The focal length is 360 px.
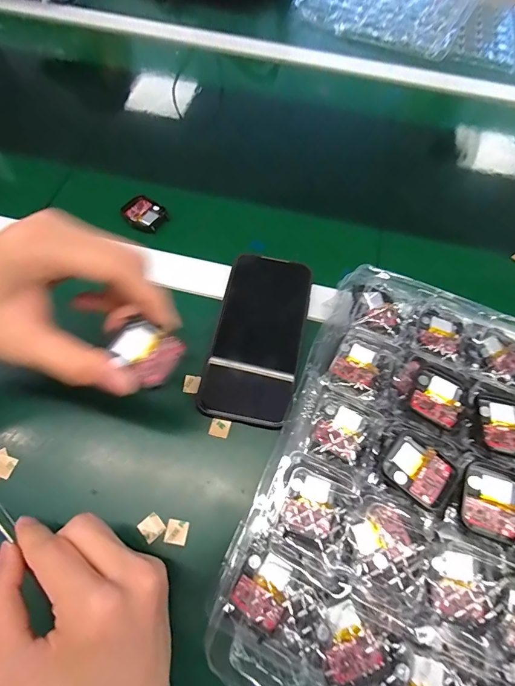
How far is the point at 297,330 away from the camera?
326mm

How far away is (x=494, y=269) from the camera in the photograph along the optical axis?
80.7 centimetres

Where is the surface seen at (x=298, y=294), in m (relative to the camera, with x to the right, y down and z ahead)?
(0.039, -0.046, 0.338)

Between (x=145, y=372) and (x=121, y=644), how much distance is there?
132mm

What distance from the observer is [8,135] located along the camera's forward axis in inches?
34.00

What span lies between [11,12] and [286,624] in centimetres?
90.0

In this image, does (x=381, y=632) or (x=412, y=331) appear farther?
(x=412, y=331)

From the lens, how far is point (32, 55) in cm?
70.7

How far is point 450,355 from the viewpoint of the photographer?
0.28 metres

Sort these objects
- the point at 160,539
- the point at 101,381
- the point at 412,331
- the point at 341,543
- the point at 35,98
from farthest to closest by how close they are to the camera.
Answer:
the point at 35,98 > the point at 412,331 > the point at 160,539 > the point at 341,543 > the point at 101,381

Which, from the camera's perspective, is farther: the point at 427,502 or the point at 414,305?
the point at 414,305

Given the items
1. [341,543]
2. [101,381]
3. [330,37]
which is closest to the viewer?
[101,381]

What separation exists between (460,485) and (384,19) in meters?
0.74

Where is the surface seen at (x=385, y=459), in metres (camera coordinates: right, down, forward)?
(0.083, 0.075, 0.233)

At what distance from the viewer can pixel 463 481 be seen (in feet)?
0.75

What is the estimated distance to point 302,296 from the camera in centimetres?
33.8

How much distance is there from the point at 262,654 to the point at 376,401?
16.5cm

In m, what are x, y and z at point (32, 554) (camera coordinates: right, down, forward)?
(-0.124, 0.116, 0.198)

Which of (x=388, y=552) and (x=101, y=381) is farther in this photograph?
(x=388, y=552)

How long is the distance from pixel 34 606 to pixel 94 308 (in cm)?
17.1

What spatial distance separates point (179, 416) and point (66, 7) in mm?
700

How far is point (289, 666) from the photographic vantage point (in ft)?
0.63

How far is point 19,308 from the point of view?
0.19m
